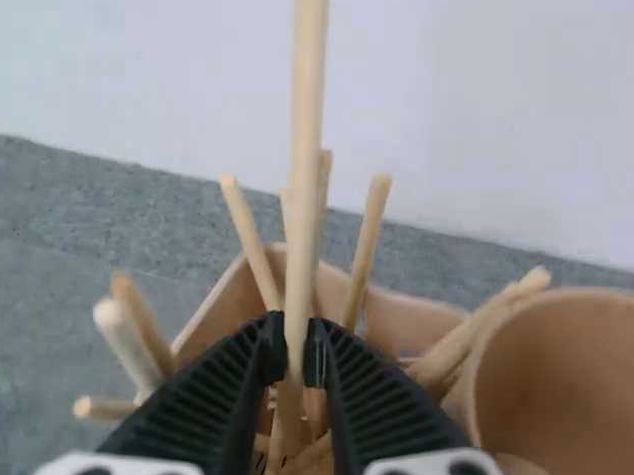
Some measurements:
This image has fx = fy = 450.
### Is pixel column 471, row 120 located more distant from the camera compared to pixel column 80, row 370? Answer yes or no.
yes

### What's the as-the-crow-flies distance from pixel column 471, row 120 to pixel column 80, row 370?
29.8 centimetres

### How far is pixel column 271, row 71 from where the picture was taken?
32.0 centimetres

